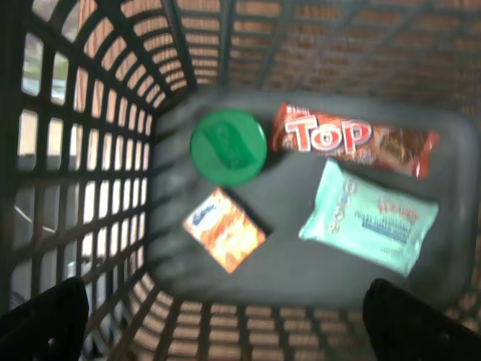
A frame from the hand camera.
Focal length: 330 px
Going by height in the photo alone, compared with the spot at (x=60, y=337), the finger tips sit higher.
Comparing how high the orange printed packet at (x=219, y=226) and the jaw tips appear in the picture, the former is higher.
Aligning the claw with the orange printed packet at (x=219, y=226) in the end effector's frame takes 4 mm left and 113 mm down.
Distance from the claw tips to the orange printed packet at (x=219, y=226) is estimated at 234 mm.
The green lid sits 185 mm from the gripper's fingertips.
